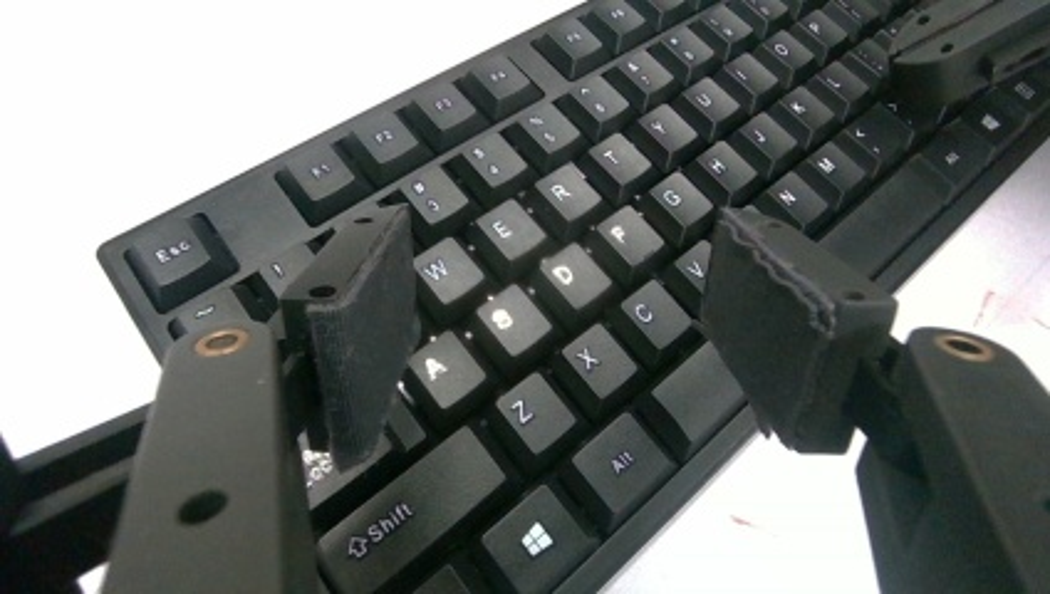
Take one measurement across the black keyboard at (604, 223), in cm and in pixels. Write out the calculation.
True size ≈ 13.1 cm
Edges: (511, 39), (725, 461)
Size in the image = sqrt((725 - 511)^2 + (461 - 39)^2) = 473 px
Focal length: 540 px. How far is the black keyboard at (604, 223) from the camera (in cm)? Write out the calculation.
Depth = focal length * true size / size in the image = 540 * 13.1 / 473 = 15.0 cm
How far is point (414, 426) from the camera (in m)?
0.11
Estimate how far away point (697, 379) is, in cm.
12.3
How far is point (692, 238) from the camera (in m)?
0.14
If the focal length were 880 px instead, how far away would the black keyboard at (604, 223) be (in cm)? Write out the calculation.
Depth = focal length * true size / size in the image = 880 * 13.1 / 473 = 24.4 cm
